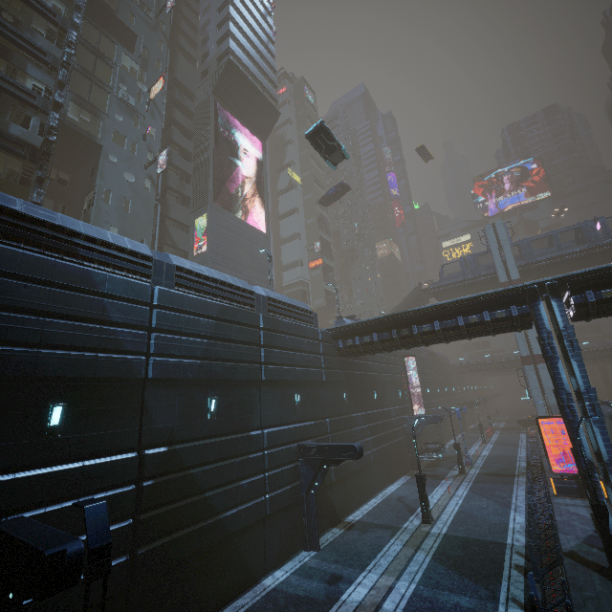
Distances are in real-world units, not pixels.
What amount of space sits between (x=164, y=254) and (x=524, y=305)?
1876 cm

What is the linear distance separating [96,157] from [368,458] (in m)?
32.8

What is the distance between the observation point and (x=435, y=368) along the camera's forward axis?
47625 millimetres

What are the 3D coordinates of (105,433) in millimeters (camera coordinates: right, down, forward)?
(-6332, 4035, 9672)

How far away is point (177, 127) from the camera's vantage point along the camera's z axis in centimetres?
3466

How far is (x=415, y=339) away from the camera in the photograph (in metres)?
19.6

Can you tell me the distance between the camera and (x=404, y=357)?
3456cm

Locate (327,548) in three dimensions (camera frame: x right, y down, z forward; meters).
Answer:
(1.08, 12.21, 15.41)

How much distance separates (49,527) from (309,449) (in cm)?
1163

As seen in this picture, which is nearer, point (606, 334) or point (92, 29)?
point (92, 29)

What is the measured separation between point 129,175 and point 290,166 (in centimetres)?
4673

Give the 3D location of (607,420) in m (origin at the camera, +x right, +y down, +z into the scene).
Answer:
(21.09, 7.99, 21.39)

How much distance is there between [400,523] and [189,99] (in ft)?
152

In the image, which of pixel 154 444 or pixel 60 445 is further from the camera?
pixel 154 444

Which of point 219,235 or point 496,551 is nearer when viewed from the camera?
point 496,551

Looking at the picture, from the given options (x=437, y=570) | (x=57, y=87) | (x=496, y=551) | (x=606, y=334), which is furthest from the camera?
(x=606, y=334)

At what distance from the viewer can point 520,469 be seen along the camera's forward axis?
27.1 m

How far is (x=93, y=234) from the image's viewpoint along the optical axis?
11125 mm

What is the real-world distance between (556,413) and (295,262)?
1779 inches

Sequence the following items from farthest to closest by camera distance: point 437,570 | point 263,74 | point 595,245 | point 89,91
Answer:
point 263,74 → point 595,245 → point 89,91 → point 437,570

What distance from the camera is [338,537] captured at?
1648cm

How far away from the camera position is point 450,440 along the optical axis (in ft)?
150

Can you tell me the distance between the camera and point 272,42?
150ft
